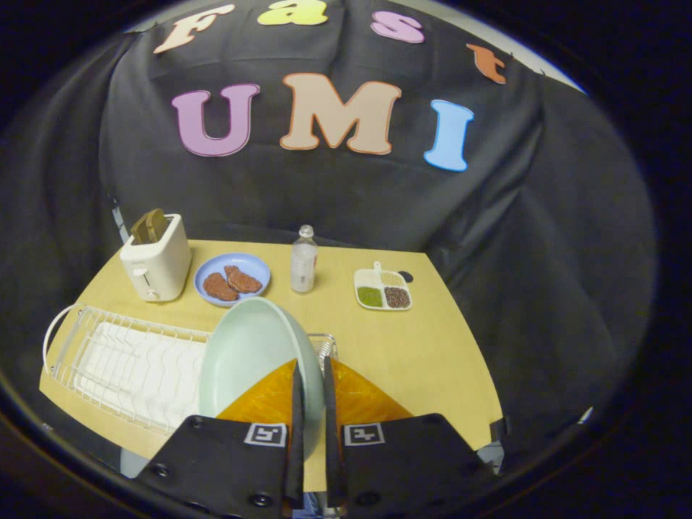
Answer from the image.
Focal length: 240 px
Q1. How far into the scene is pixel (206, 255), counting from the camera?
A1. 66.4 centimeters

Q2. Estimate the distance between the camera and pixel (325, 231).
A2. 89.9 centimeters

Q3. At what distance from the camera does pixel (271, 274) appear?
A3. 64.1 centimeters

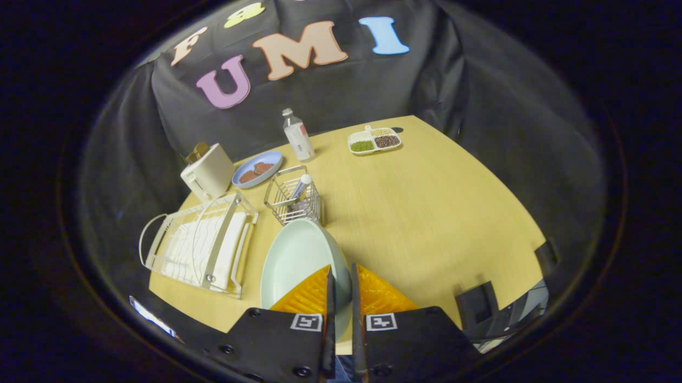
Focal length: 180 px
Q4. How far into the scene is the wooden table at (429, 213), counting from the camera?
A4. 29.2 centimeters

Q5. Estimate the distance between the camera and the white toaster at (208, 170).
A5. 48.4 centimeters

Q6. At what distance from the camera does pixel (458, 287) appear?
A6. 17.4 centimeters

